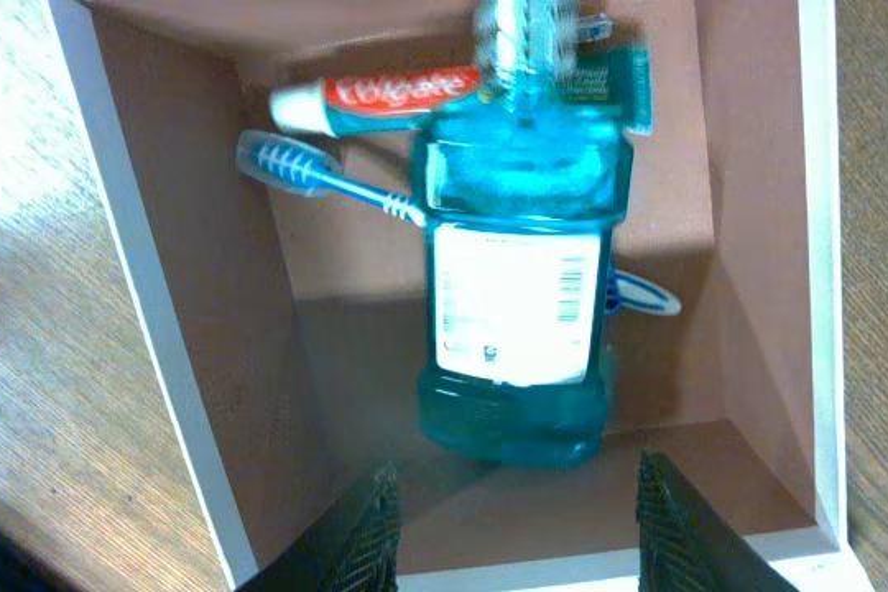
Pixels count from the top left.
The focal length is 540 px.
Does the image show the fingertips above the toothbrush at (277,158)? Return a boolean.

False.

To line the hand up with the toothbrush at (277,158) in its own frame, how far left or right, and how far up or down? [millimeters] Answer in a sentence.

To center the toothbrush at (277,158) on the tool axis, the gripper moves 87 millimeters to the left and 33 millimeters up.

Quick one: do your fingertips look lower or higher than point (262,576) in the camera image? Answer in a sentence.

The fingertips are higher in the camera image.

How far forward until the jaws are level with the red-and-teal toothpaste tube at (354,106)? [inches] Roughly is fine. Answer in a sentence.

In the pointing direction, the distance still to close between the jaws and the red-and-teal toothpaste tube at (354,106) is 5 inches.

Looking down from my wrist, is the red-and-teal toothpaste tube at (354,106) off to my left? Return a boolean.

True

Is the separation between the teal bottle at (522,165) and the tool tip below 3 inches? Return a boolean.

False

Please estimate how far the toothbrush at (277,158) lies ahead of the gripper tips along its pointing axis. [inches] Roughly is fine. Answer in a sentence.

The approach depth from the fingertips to the toothbrush at (277,158) is about 6 inches.

